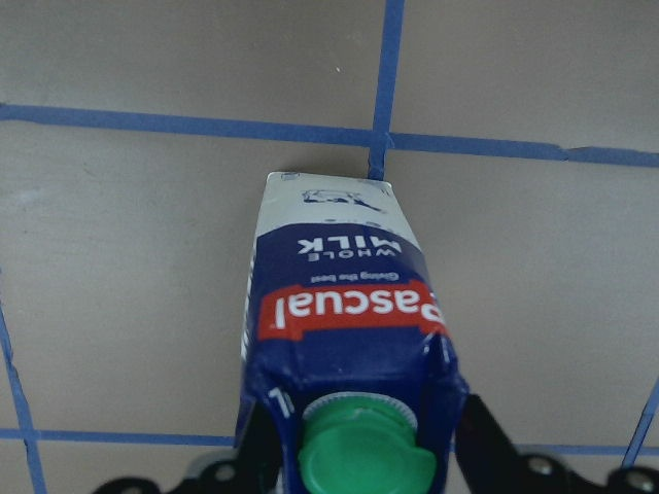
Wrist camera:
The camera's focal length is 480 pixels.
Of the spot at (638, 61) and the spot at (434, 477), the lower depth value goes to the spot at (434, 477).
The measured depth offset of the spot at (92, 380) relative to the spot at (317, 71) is 78 mm.
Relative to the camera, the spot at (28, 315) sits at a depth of 321 mm.
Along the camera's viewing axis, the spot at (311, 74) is 267 mm out.
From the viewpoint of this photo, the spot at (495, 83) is 273 mm away.
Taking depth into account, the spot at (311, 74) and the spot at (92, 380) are 263 mm apart.
